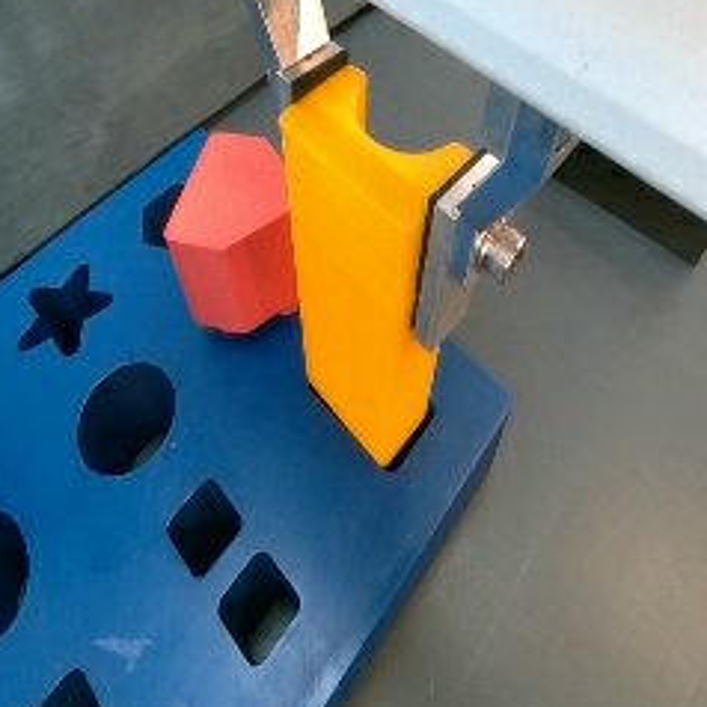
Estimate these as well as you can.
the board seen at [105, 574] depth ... 6.8 in.
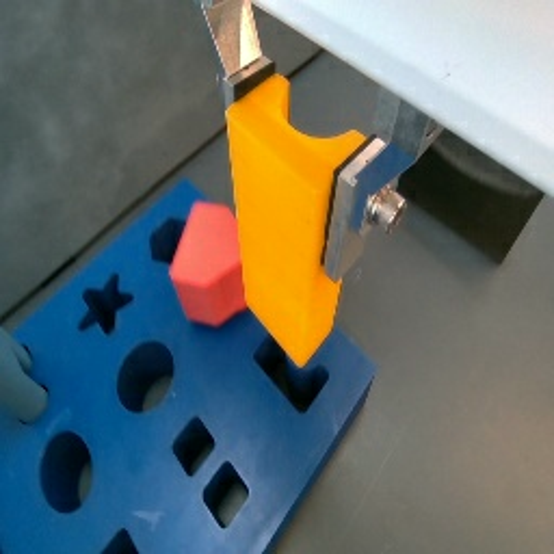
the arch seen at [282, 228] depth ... 5.3 in.
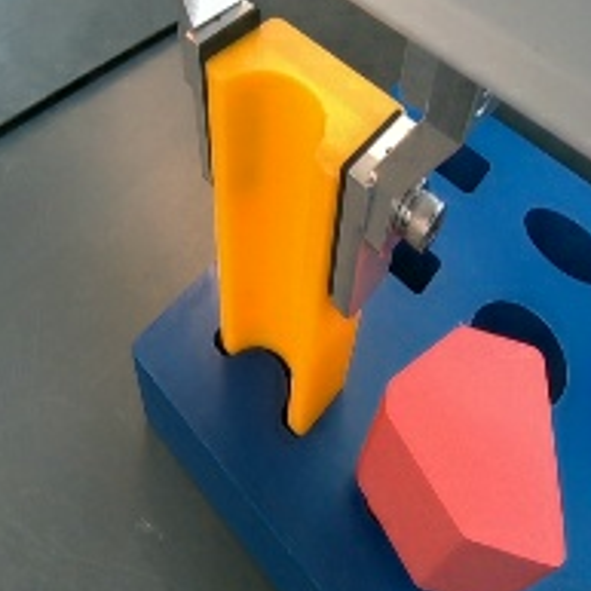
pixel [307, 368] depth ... 6.3 in.
